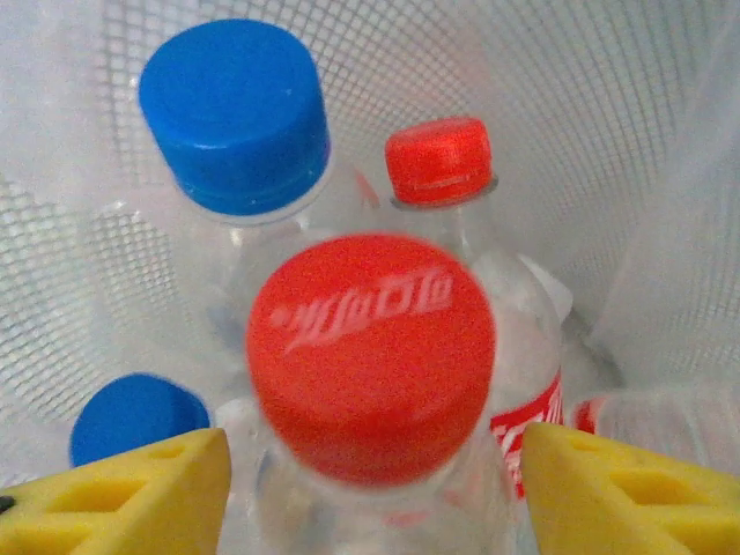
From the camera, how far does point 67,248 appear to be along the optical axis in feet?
1.100

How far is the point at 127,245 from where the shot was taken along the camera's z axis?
0.331 meters

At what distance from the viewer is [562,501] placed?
0.077m

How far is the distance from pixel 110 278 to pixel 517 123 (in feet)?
1.026

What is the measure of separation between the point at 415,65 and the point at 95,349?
1.016 ft

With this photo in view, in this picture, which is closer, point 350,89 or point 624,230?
point 624,230

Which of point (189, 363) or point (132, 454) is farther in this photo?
point (189, 363)

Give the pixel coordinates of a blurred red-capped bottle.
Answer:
(370, 347)

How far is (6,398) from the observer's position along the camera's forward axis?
1.042 feet

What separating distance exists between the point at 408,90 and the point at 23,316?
0.328 metres

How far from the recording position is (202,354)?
0.308 m

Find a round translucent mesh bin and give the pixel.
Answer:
(555,69)

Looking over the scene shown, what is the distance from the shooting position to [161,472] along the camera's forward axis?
0.071 meters

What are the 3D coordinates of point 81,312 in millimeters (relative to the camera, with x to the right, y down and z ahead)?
(-210, 25, 324)

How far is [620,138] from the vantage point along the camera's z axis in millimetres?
307

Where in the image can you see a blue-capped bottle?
[238,109]

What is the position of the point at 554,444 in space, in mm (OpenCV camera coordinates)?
(32, 30, 80)

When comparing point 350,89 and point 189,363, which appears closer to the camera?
point 189,363

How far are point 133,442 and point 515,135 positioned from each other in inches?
11.54

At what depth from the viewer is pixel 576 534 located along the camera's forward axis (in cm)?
7.2
